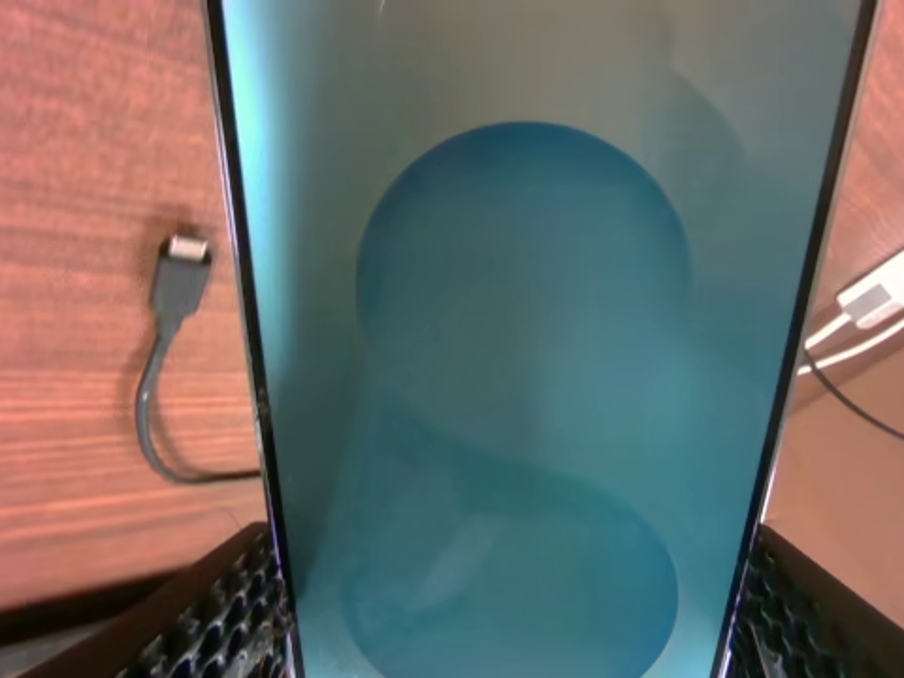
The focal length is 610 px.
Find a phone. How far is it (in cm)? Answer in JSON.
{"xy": [532, 172], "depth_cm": 6.8}
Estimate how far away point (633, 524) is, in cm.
8.2
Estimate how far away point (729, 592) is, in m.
0.081
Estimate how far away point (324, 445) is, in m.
0.078
